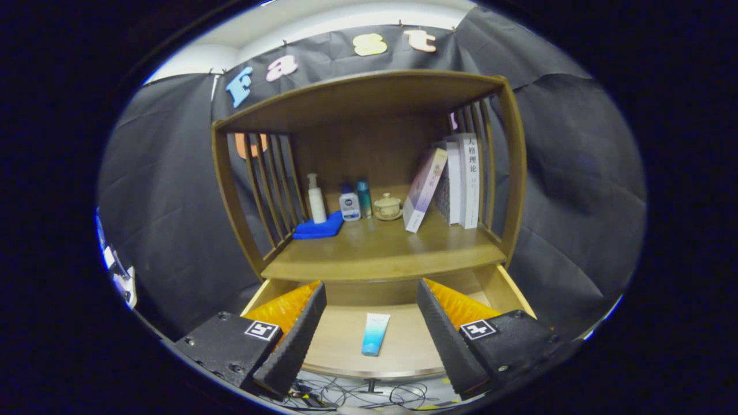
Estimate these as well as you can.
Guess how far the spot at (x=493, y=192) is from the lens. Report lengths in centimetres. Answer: around 33.3 cm
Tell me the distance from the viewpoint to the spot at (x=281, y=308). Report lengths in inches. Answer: around 3.6 in
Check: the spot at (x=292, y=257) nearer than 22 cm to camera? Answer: no
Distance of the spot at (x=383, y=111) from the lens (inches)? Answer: around 17.3 in
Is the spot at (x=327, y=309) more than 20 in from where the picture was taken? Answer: no
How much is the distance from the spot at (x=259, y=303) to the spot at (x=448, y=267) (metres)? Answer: around 0.389 m
